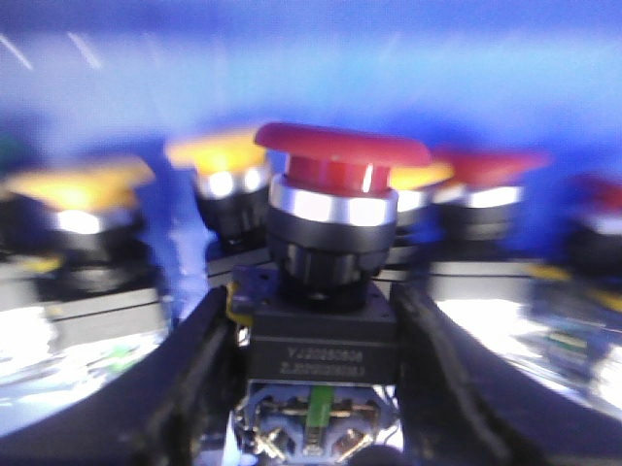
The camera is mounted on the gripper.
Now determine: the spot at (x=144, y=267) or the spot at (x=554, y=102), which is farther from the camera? the spot at (x=554, y=102)
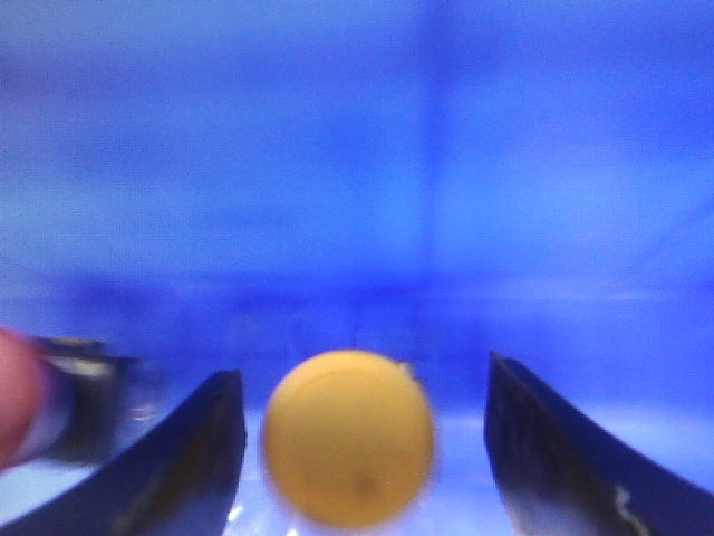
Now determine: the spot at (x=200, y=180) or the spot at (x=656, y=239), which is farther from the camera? the spot at (x=656, y=239)
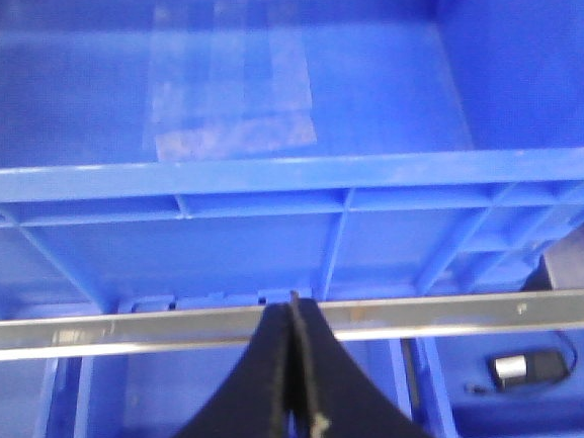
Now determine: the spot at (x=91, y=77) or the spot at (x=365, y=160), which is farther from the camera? the spot at (x=91, y=77)
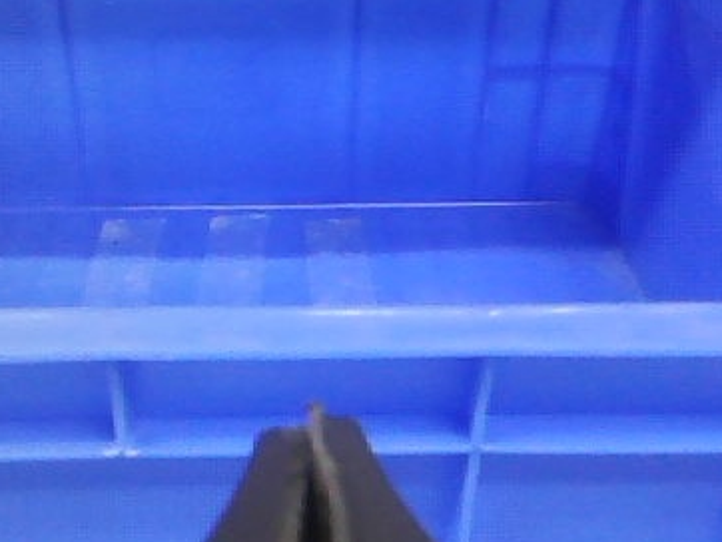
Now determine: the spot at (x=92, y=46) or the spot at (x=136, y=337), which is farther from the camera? the spot at (x=92, y=46)
